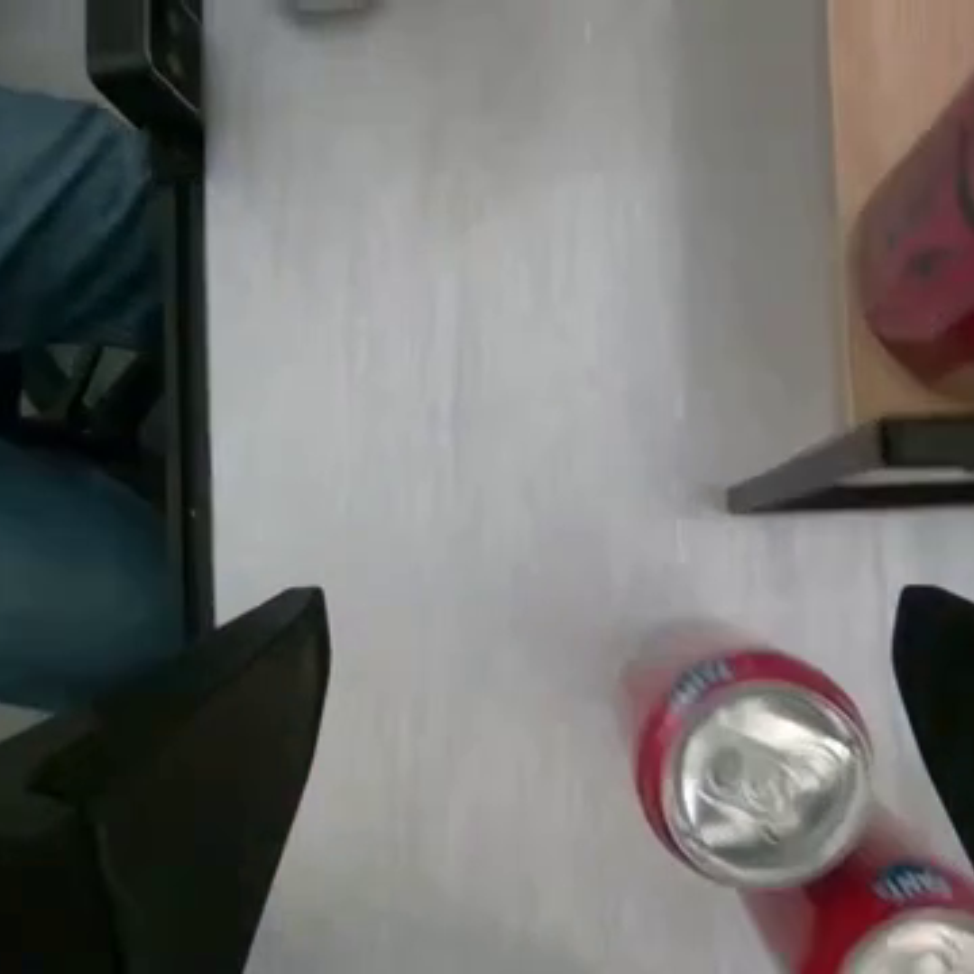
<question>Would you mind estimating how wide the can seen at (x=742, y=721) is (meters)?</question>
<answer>Maybe 0.06m.</answer>
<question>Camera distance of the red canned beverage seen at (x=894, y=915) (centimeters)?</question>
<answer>It's roughly 22cm from the lens.</answer>
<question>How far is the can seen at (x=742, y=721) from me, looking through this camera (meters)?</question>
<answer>It's about 0.23m away.</answer>
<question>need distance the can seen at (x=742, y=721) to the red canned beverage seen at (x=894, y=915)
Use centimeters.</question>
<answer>approx 6cm</answer>
